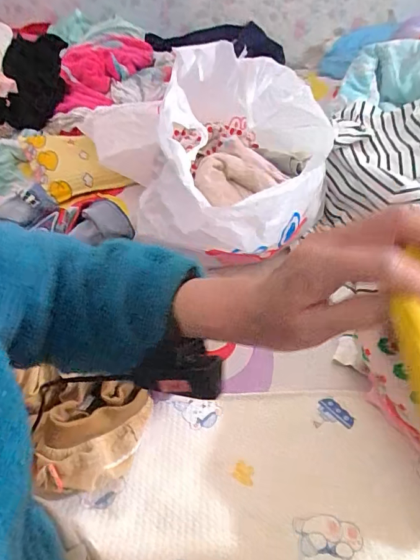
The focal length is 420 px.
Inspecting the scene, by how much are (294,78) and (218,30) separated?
45.49 inches

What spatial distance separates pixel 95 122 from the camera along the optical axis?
1005 millimetres

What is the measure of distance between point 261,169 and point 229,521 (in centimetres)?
50.9

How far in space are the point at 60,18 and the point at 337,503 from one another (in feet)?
4.789

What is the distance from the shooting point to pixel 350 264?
0.684ft

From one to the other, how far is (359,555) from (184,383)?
0.307 m

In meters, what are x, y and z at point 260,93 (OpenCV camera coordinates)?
(0.085, -0.313, 0.715)

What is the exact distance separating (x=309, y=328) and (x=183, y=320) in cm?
10.2

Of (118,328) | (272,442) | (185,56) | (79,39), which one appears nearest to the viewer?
(118,328)

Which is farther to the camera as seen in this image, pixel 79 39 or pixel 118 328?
pixel 79 39

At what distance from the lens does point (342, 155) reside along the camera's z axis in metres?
0.792

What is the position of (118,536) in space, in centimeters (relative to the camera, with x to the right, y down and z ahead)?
(-10.3, 28.8, 46.8)

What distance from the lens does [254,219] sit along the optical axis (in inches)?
22.34

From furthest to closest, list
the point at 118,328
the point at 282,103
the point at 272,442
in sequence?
the point at 282,103 → the point at 272,442 → the point at 118,328

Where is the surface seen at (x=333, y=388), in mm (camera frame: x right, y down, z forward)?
(173, 151, 586)

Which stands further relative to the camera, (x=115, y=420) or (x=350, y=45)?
(x=350, y=45)

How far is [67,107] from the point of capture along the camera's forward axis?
1143 mm

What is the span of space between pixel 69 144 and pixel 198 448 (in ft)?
2.645

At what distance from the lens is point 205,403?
57.0cm

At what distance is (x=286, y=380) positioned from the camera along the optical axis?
0.595m

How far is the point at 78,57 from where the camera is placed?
4.019ft

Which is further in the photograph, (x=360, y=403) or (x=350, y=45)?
(x=350, y=45)

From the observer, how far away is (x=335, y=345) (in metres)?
0.613
